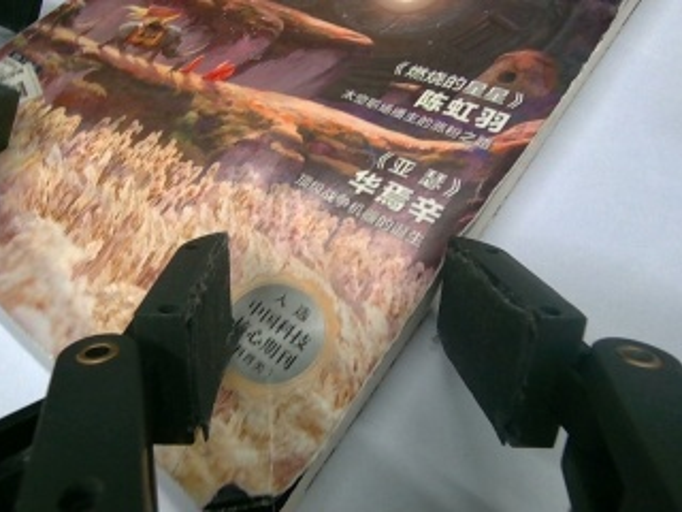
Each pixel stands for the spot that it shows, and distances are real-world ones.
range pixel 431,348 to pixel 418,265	17 mm
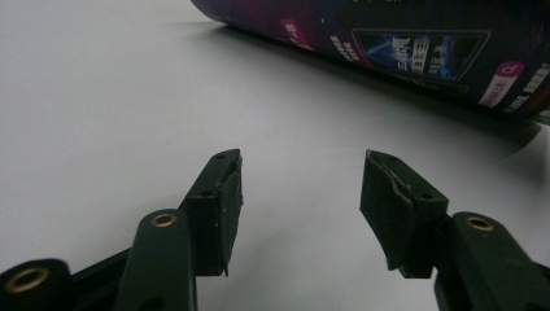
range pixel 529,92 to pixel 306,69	143 mm
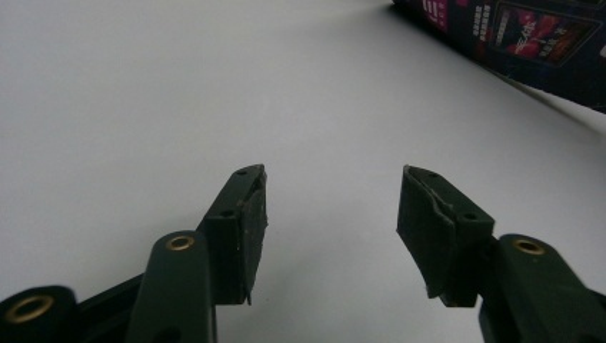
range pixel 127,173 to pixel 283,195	72 mm
